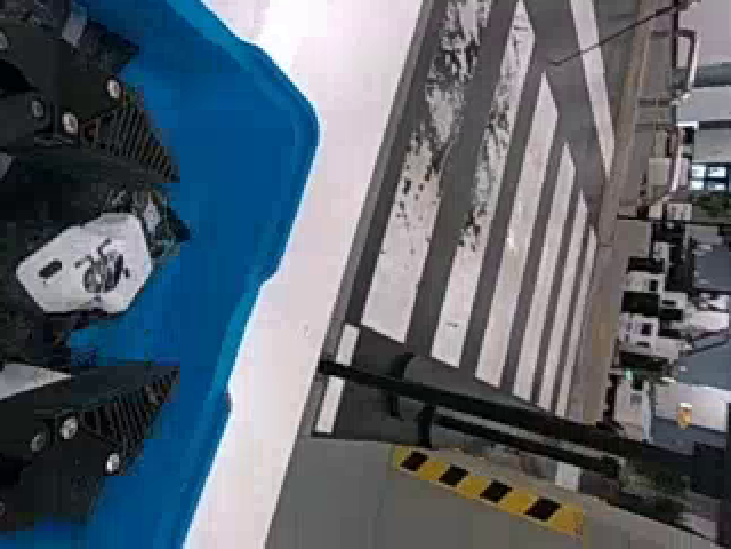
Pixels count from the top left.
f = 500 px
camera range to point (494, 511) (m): 2.03
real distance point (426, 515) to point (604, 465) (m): 0.83
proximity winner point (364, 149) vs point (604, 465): point (364, 149)
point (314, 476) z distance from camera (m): 1.82
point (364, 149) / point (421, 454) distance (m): 1.98
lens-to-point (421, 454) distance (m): 2.25
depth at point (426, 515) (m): 2.16
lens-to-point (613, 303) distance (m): 6.98
